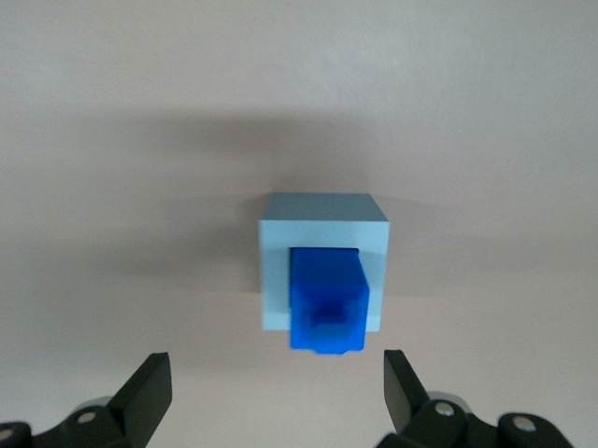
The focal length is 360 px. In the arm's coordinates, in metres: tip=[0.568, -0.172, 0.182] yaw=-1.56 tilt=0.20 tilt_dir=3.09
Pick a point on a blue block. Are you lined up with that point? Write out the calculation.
Blue block: at (329, 285)
Where the gripper would land: (289, 271)
Offset right in the image: about 0.024 m
Offset up in the image: about 0.000 m
Image right, in the arm's axes = (cos(yaw), sin(yaw)) = (cos(-1.56), sin(-1.56)) = (0.011, -1.000)
Image up, in the arm's axes = (-sin(yaw), cos(yaw)) = (1.000, 0.011)
Move = offset right * image right + offset up * image up = 0.024 * (0.011, -1.000) + 0.000 * (1.000, 0.011) = (0.000, -0.024) m
Goal = tip + move = (0.568, -0.172) + (0.000, -0.024) = (0.568, -0.196) m
Distance to move = sqrt(0.000^2 + (-0.024)^2) = 0.024 m
Lined up (within 0.02 m)? 0.024 >= 0.02, so no
